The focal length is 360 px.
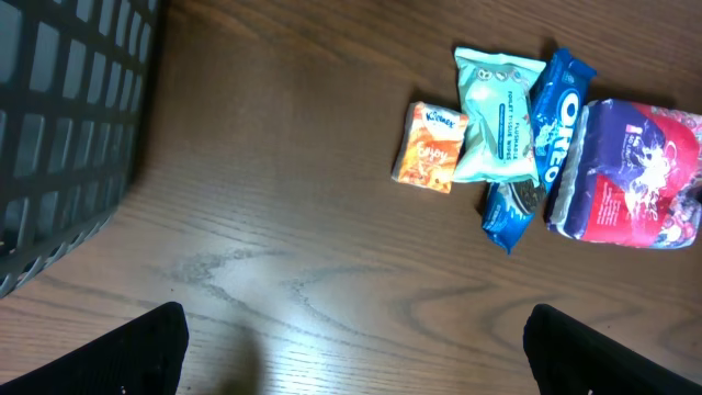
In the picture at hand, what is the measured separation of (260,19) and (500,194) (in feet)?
0.877

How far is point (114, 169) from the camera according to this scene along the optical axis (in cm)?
23.9

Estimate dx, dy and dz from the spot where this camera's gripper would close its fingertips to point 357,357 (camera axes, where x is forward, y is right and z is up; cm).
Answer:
(26.5, 0.4, -12.7)

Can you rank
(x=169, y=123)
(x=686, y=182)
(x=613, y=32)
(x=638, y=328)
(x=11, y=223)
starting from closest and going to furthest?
1. (x=11, y=223)
2. (x=169, y=123)
3. (x=686, y=182)
4. (x=613, y=32)
5. (x=638, y=328)

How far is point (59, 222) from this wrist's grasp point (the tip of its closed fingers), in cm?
17.4

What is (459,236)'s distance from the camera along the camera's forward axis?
362mm

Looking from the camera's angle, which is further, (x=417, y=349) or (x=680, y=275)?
(x=680, y=275)

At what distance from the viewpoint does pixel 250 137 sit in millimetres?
315

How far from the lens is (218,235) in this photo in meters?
0.322

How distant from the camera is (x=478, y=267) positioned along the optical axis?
0.370 meters

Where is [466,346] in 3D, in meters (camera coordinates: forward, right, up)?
(0.380, 0.121, -0.158)

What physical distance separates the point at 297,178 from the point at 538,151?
0.226m

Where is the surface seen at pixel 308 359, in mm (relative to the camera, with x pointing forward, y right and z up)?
(352, -45, -159)

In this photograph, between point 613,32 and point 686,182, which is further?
point 613,32

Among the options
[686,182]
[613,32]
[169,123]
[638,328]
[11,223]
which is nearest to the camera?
[11,223]

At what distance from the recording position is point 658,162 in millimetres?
321

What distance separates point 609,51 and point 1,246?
1.615 feet

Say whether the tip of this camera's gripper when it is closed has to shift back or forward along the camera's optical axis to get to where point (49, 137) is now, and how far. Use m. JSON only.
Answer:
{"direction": "forward", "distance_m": 0.059}

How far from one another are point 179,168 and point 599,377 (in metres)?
0.318

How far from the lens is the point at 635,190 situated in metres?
0.320

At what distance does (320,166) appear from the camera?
0.329 metres

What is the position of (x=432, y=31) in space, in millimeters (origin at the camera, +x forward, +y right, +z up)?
(330, 73, 156)

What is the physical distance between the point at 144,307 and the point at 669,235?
1.618ft

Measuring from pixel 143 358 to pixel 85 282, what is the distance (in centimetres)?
29.7

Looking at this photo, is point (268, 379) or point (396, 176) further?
point (268, 379)

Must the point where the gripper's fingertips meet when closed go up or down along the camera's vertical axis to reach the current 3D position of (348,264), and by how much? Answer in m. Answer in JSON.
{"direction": "down", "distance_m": 0.031}

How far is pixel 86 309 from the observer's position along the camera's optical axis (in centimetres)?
31.1
